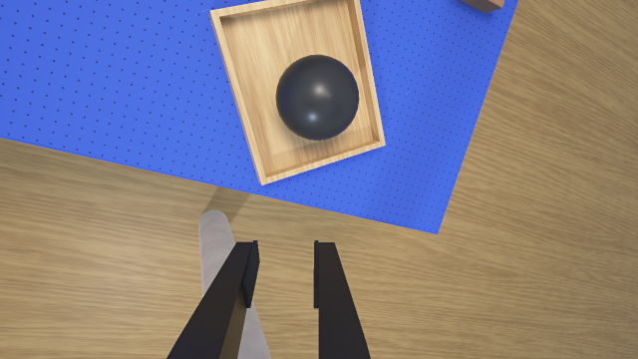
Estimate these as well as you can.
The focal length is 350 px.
What forward advance puts the fingertips level with the ball? Answer in a sentence. Along the tool axis, the ball sits beyond the tool tip by 6.3 inches.
how far left or right do the fingers have to go to be in line with the ball
Answer in a sentence. The lateral shift required before the jaws line up with the ball is 0.4 inches to the right.
In the gripper's frame, where vertically is the tray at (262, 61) compared with the gripper's line of pointing? Answer in a sentence. In the gripper's frame, the tray sits relative to its pointing line, up or down, at 0.4 inches up.
